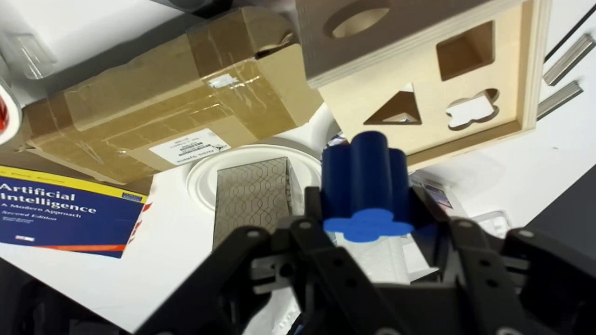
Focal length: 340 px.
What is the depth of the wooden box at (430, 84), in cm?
23.0
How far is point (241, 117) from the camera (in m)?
0.349
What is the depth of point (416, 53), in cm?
21.4
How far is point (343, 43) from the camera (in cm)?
21.5
